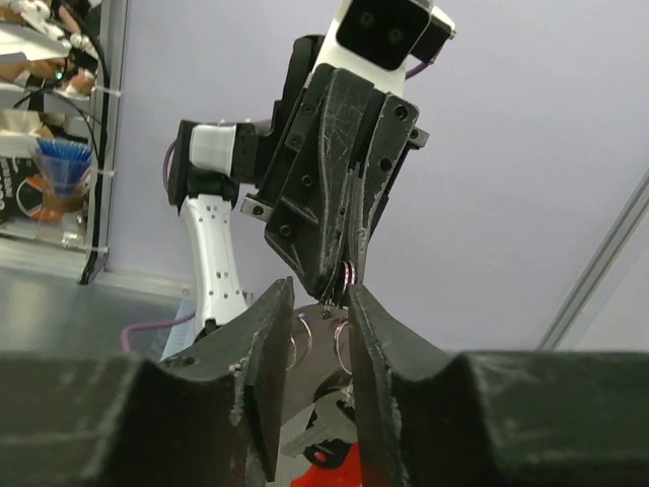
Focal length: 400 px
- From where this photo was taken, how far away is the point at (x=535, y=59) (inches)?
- approximately 26.4 inches
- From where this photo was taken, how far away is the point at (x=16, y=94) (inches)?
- approximately 20.8 inches
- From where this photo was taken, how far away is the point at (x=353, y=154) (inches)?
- approximately 7.9 inches
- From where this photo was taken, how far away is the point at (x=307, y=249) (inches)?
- approximately 7.5 inches
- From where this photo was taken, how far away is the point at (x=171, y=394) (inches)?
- approximately 1.7 inches
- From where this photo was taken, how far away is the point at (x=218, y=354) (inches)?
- approximately 3.1 inches
